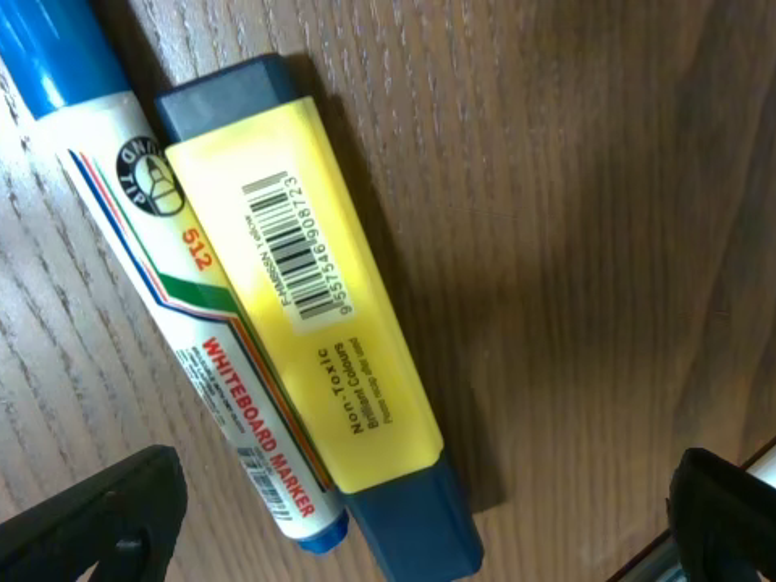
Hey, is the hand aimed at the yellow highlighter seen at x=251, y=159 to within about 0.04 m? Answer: no
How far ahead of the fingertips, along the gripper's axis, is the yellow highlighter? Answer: 0.015 m
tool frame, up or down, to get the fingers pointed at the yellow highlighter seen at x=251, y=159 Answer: up
